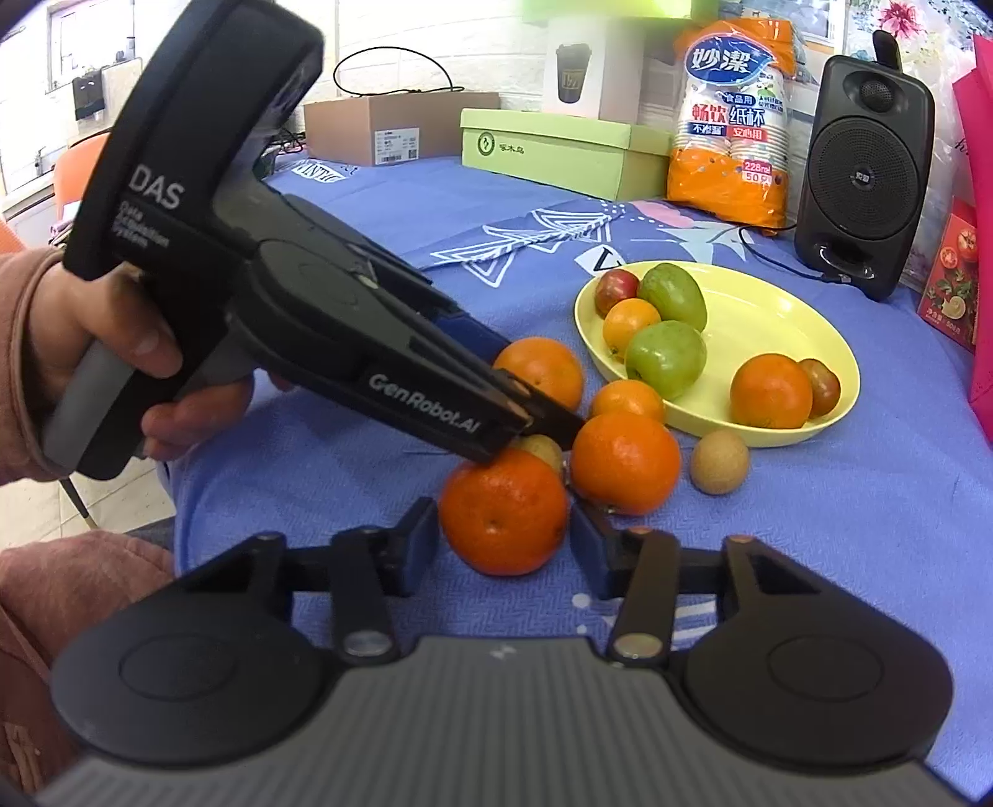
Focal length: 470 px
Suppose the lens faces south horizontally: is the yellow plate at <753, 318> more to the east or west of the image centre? west
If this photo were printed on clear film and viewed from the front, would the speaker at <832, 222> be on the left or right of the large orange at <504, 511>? right
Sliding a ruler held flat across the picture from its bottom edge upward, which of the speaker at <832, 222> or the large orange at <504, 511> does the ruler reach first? the large orange
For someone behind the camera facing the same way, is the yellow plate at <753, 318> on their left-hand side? no
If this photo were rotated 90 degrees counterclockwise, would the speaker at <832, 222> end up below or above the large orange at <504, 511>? above
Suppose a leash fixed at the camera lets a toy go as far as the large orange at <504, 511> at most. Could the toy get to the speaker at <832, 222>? no
